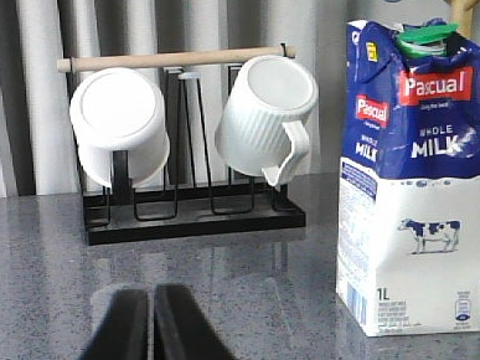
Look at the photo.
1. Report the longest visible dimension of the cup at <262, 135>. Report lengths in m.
About 0.119 m
